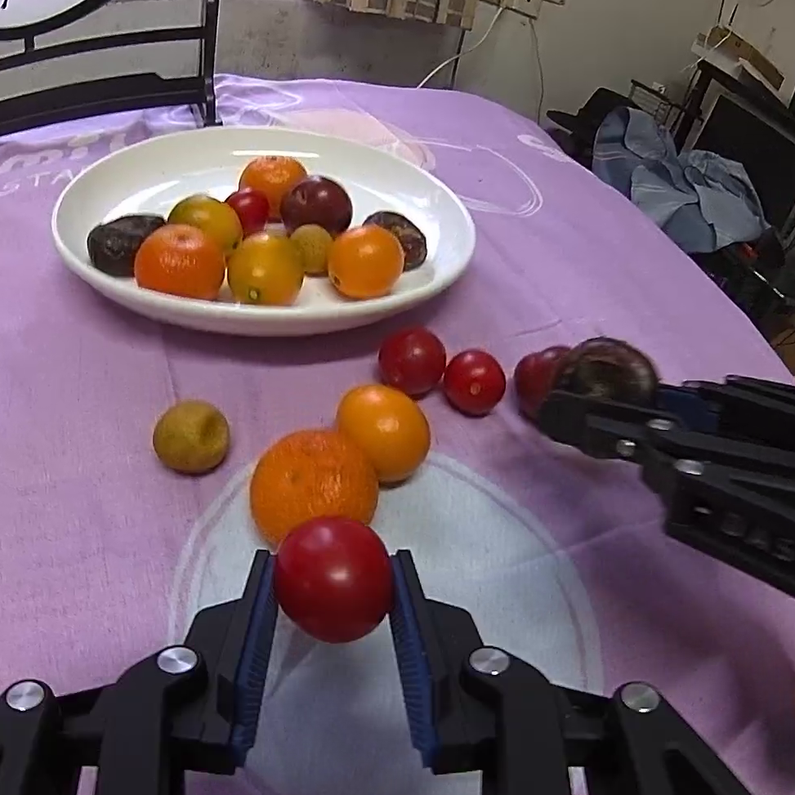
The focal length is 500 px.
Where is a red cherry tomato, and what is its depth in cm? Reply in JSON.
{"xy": [332, 578], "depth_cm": 10.5}
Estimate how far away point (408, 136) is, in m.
0.426
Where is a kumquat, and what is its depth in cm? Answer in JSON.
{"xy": [383, 433], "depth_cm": 18.3}
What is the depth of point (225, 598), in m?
0.164
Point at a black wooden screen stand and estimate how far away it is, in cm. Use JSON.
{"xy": [26, 103], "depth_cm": 33.1}
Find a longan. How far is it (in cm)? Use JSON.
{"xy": [191, 436], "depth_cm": 17.7}
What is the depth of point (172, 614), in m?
0.158
